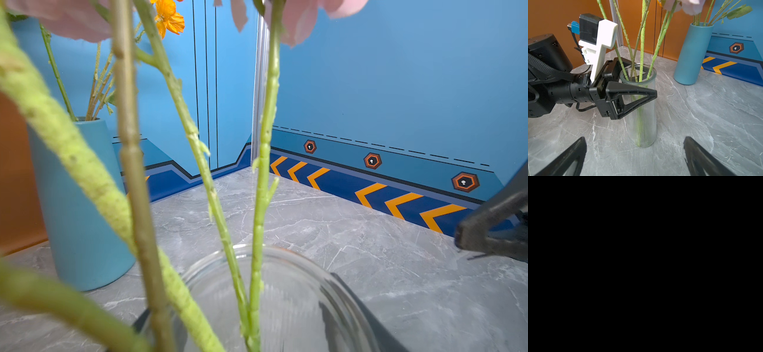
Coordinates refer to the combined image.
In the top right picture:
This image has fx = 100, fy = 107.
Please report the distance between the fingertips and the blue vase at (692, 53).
Approx. 14.5 inches.
